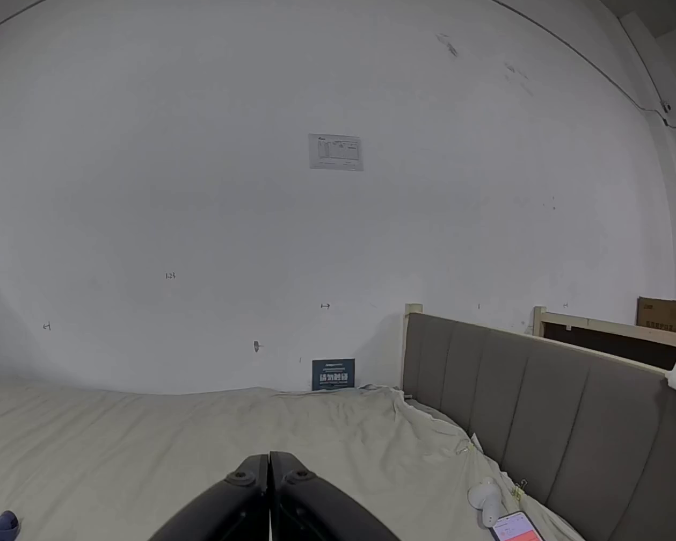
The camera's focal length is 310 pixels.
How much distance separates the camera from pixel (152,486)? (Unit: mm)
Looks like 415 mm.
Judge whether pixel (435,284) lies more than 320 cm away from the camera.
no
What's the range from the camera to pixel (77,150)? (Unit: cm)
It's 97.6 cm away.
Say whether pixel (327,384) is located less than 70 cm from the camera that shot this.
no
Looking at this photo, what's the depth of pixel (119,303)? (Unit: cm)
Roughly 99.9 cm.
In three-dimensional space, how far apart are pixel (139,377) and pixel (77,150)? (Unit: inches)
42.6 in
